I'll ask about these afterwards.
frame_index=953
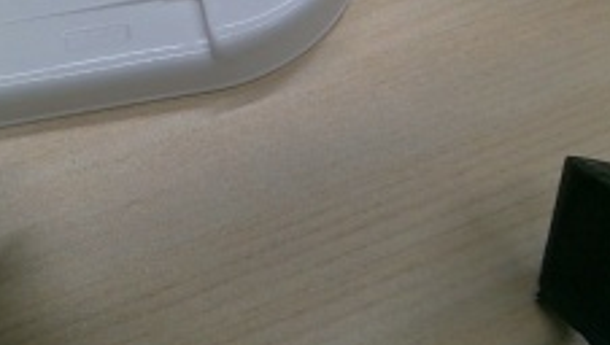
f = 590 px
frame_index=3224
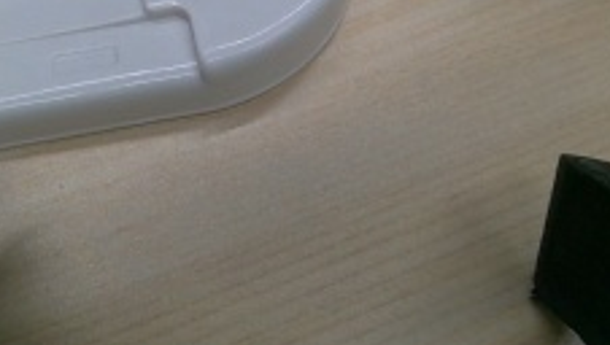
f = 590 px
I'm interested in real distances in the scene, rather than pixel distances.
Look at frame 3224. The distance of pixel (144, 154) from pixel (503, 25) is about 8 cm.
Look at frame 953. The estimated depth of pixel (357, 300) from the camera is 10 cm.
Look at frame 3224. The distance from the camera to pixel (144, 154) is 11 cm.
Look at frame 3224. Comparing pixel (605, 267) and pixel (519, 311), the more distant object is pixel (519, 311).
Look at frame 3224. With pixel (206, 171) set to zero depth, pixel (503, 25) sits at 2 cm.
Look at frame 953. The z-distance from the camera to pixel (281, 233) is 10 cm.
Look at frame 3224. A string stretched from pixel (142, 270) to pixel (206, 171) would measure 2 cm.
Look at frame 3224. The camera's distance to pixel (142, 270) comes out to 10 cm.
